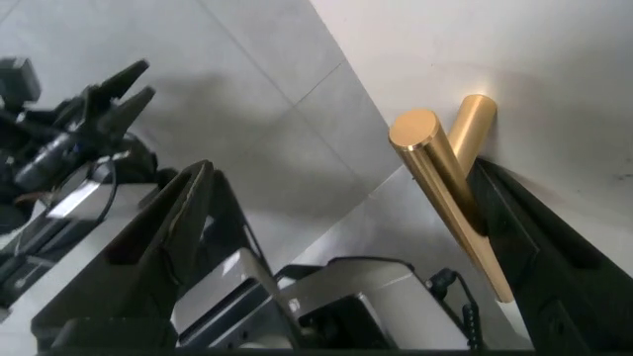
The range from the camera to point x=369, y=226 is 902 mm.
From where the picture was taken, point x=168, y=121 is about 601 mm away.
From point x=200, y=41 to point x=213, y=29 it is 29 mm.
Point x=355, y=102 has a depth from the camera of 697 mm.
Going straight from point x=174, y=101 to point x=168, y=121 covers 43 mm.
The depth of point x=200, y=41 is 524 mm.
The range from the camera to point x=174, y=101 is 579 mm.
